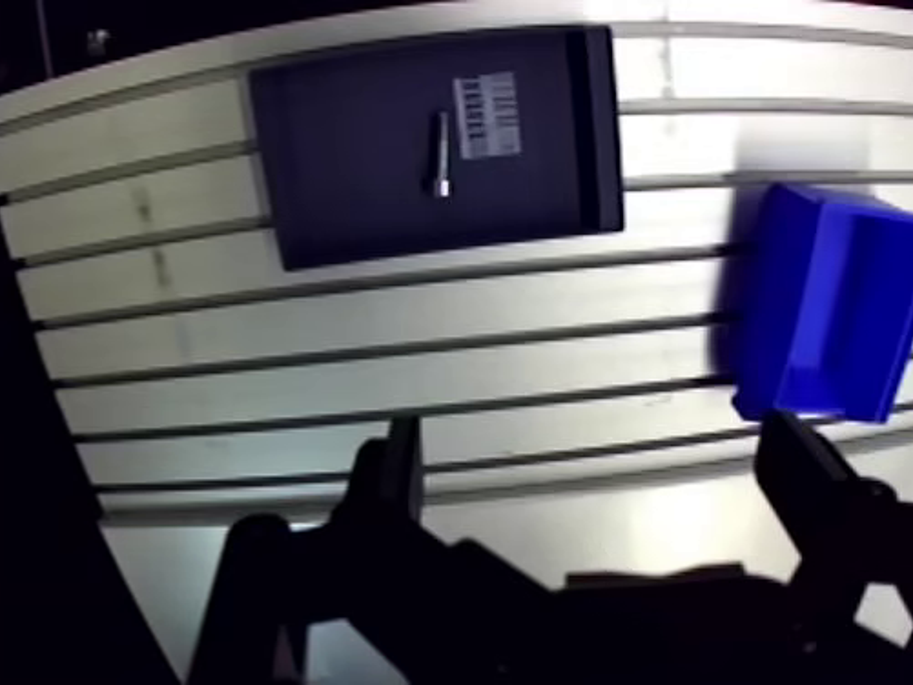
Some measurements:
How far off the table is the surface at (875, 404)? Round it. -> 6cm
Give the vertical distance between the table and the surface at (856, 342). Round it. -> 2cm
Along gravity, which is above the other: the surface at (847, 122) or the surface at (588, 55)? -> the surface at (588, 55)
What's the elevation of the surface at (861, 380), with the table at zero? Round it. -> 4cm
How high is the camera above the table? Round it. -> 43cm
